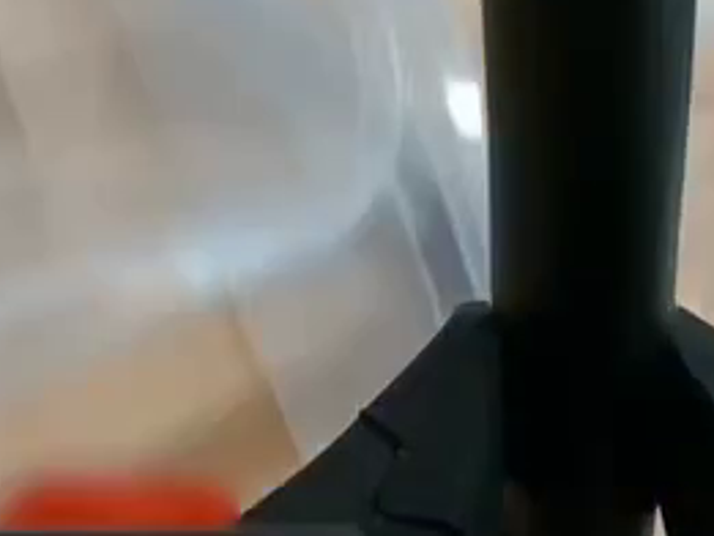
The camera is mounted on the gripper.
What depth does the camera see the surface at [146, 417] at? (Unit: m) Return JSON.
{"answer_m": 0.331}

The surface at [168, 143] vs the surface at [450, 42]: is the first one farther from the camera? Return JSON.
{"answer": false}

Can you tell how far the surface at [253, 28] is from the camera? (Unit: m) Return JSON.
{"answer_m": 0.357}

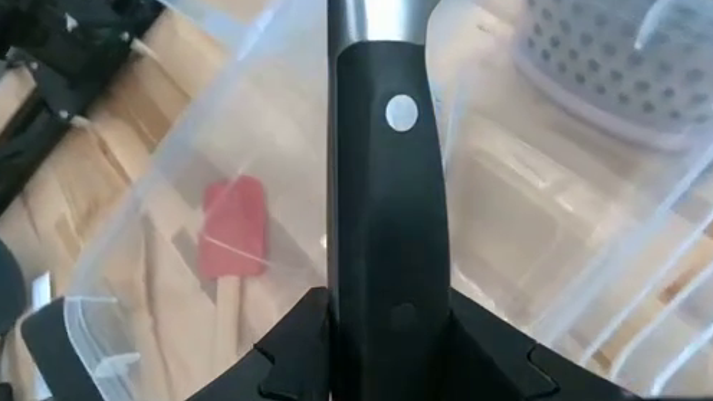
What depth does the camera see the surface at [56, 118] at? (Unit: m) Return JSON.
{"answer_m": 0.501}

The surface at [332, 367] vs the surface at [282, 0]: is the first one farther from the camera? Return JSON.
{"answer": false}

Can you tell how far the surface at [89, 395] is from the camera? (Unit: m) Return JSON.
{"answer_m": 0.378}

